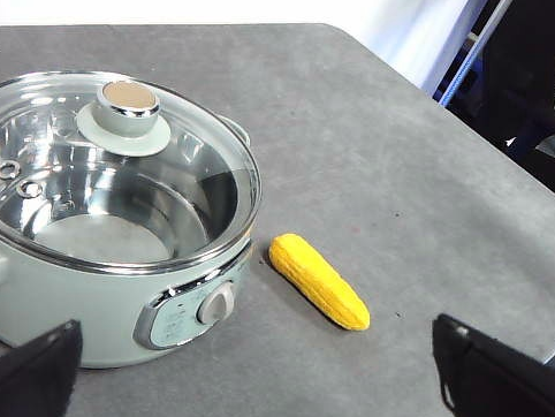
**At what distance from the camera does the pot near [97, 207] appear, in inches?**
About 20.8 in.

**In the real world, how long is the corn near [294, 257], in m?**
About 0.133 m.

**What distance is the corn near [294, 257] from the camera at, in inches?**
About 22.1 in.

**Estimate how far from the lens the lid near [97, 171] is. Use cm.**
About 50.3 cm.

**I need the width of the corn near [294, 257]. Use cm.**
About 4.1 cm.

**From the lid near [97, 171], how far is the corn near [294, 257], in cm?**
About 21.9 cm.

